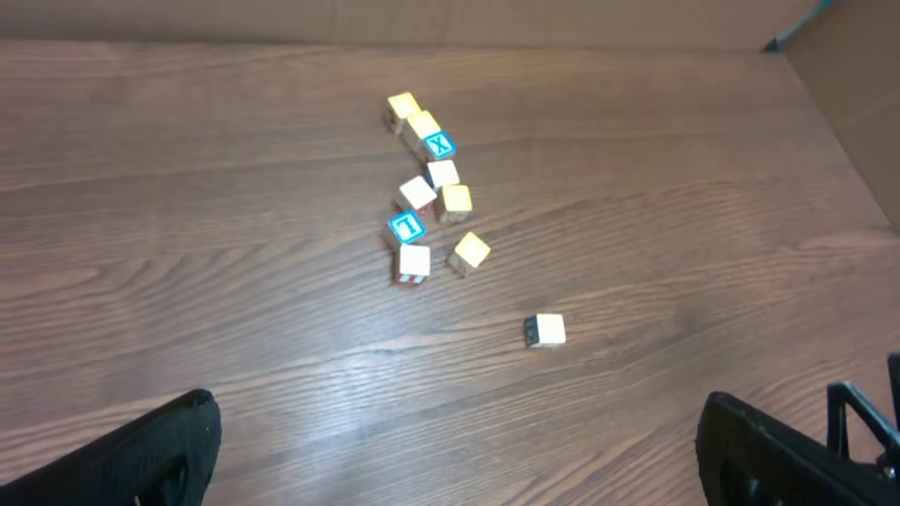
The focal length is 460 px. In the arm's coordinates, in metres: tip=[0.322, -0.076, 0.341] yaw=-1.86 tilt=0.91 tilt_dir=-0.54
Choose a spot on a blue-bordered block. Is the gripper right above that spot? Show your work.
Blue-bordered block: at (404, 231)
Where the gripper would land: (326, 442)
Error right in the picture ≈ 0.052 m
Error up in the picture ≈ 0.200 m
Picture right, in the arm's axes = (cos(yaw), sin(yaw)) = (cos(-1.86), sin(-1.86)) = (-0.285, -0.958)
Picture up, in the arm's axes = (-sin(yaw), cos(yaw)) = (0.958, -0.285)
Move = error right × picture right + error up × picture up = 0.052 × (-0.285, -0.958) + 0.200 × (0.958, -0.285) = (0.177, -0.107) m
New position = tip + move = (0.322, -0.076) + (0.177, -0.107) = (0.499, -0.183) m
Distance to move = √(0.177² + (-0.107)²) = 0.207 m
Lined up (within 0.02 m)? 0.207 ≥ 0.02, so no
